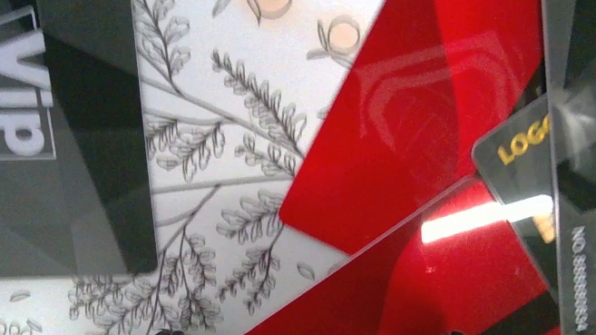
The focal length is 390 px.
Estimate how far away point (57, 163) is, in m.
0.09
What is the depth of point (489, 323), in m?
0.10
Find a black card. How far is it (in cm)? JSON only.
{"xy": [35, 174], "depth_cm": 8.6}
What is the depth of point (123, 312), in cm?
9.4
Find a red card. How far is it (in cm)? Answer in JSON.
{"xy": [446, 64], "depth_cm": 8.4}
